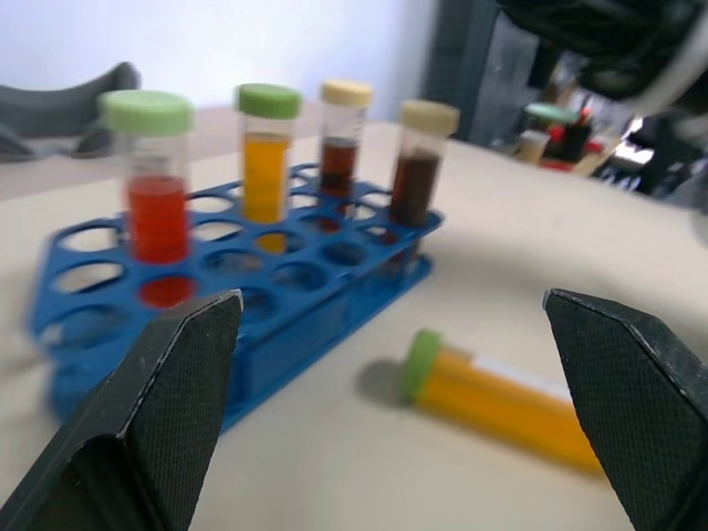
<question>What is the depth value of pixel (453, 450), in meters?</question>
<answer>0.196 meters</answer>
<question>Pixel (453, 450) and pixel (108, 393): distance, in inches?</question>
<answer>6.6 inches</answer>
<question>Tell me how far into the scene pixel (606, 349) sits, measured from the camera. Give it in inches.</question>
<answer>3.1 inches</answer>
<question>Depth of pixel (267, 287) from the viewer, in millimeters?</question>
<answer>211 millimeters</answer>
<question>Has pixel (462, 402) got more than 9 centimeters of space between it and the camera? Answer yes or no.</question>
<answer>yes</answer>
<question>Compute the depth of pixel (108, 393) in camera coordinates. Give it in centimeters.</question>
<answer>6.1 centimeters</answer>
